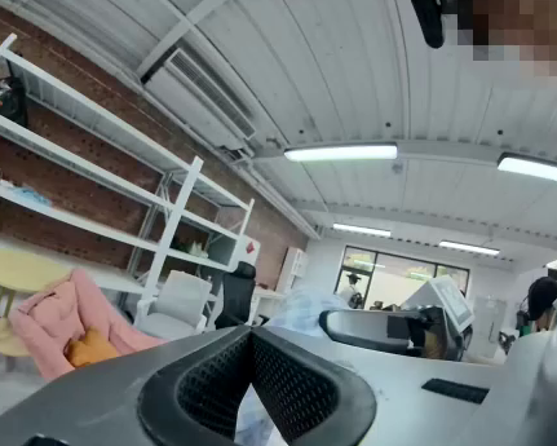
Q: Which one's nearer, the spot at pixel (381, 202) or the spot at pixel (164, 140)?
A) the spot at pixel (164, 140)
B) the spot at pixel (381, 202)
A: A) the spot at pixel (164, 140)
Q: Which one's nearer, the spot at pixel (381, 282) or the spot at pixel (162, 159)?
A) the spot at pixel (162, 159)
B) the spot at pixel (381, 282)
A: A) the spot at pixel (162, 159)
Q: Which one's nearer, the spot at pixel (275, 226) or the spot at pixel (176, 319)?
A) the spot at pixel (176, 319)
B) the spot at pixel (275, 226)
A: A) the spot at pixel (176, 319)
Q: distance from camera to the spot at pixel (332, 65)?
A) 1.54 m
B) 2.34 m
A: A) 1.54 m
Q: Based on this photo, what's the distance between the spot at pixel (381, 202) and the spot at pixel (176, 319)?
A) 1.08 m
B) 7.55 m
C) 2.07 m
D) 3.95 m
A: D) 3.95 m
